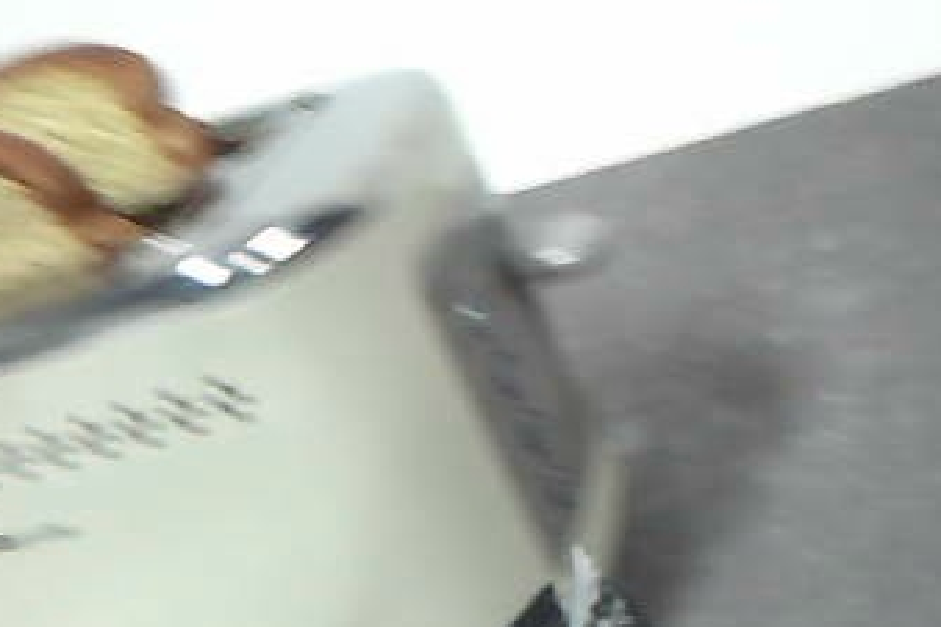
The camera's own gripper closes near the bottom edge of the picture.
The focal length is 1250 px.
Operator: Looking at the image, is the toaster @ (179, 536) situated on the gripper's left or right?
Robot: Left
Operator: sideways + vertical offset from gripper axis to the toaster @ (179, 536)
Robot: 0.109 metres to the left, 0.094 metres down
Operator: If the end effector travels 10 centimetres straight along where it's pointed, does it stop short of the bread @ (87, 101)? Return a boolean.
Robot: True
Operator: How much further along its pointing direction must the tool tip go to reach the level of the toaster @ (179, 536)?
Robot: 0.189 metres
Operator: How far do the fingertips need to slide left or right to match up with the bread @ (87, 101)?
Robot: 0.154 metres to the left
